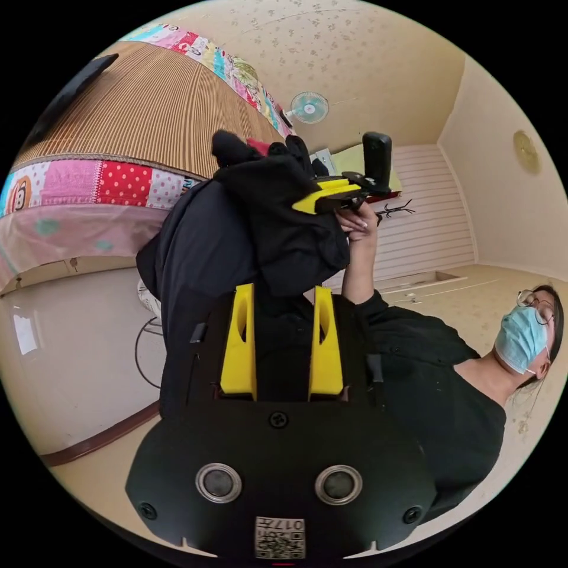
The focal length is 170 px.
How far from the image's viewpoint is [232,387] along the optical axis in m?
0.061

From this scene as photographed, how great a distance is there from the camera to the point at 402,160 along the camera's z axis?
1802 mm

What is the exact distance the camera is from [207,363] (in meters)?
0.069

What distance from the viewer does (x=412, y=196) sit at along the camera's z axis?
194.6 cm

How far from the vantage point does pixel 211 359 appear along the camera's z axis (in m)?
0.071

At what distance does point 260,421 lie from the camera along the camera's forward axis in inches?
1.78

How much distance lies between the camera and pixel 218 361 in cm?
7.0

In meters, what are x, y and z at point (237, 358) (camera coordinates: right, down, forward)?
(-0.023, 0.032, 0.072)

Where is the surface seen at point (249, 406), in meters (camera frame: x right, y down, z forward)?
(-0.013, 0.041, 0.049)

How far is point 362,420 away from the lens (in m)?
0.044

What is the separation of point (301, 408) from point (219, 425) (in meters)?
0.029

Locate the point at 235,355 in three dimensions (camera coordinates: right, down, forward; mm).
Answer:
(-24, 31, 73)

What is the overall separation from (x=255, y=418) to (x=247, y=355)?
0.031m

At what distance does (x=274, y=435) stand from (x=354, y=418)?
28mm

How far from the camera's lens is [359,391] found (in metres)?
0.058
